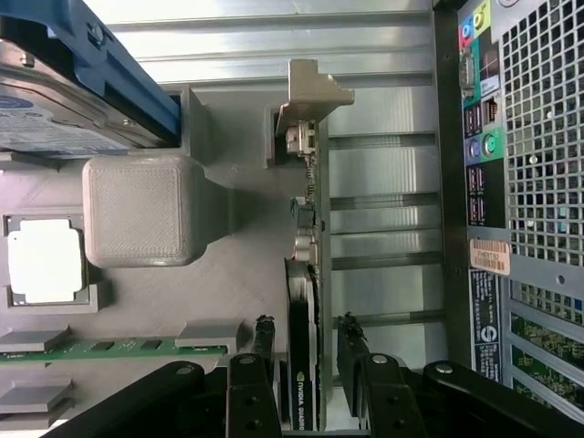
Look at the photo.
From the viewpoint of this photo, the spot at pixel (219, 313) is 9.2 inches away.
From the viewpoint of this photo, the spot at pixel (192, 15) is 9.1 inches away.
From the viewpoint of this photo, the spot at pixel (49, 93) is 4.2 inches away.
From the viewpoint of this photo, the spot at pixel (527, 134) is 6.6 inches away.
